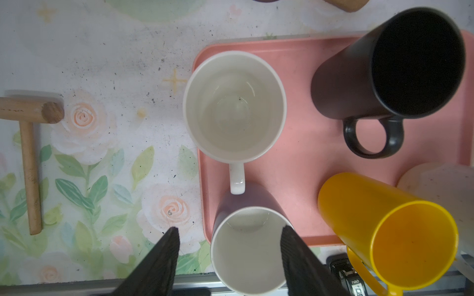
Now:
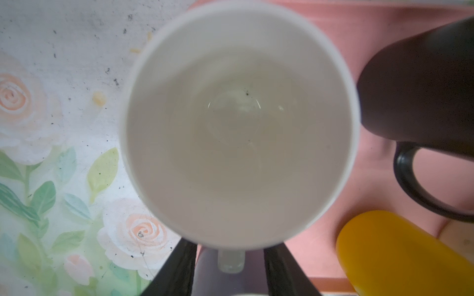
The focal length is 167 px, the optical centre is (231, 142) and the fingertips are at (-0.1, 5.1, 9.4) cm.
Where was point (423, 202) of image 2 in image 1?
[361, 153]
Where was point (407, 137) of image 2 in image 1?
[347, 113]
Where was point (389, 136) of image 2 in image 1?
[338, 117]
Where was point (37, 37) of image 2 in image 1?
[103, 77]
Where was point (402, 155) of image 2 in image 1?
[348, 127]
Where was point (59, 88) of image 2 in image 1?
[115, 109]
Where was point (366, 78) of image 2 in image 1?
[316, 80]
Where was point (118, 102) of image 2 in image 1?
[154, 114]
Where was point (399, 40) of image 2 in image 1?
[331, 56]
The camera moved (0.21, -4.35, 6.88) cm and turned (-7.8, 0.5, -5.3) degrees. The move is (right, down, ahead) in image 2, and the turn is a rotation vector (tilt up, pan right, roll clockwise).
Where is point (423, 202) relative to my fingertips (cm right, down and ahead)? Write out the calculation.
Match in image 1: (361, 153)
Lens distortion: small
Without the rotation = (361, 153) rotated by (7.8, -0.5, 5.3) degrees = (358, 142)
Disparity in x = 358 - 423 = -65 px
Pixels from centre = 358 - 231 = 127 px
Depth = (focal length · move right - pixels from centre · move ahead) / disparity = (167 · 0.21 - 127 · 6.88) / (-65) = (35.07 - 873.76) / (-65) = -838.69 / (-65) = 12.9 cm
Right of the camera ≈ 14.9 cm
Down from the camera ≈ 4.3 cm
Offset = (right, down, depth) - fingertips = (14.9, 4.3, 12.9) - (-0.1, 5.1, 9.4) = (15.0, -0.8, 3.5) cm
Would the fingertips close on that exact spot? no
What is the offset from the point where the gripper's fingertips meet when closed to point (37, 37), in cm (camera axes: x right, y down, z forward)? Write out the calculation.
Match in image 1: (103, 77)
Lens distortion: small
Without the rotation = (103, 77) rotated by (7.8, -0.5, 5.3) degrees = (100, 36)
Disparity in x = 100 - 37 = 63 px
Pixels from centre = 100 - 231 = -131 px
Depth = (focal length · move right - pixels from centre · move ahead) / disparity = (167 · 0.21 - (-131) · 6.88) / 63 = (35.07 - (-901.28)) / 63 = 936.35 / 63 = 14.9 cm
Right of the camera ≈ -17.4 cm
Down from the camera ≈ -8.9 cm
Offset = (right, down, depth) - fingertips = (-17.4, -8.9, 14.9) - (-0.1, 5.1, 9.4) = (-17.3, -14.0, 5.5) cm
Would the fingertips close on that exact spot? no
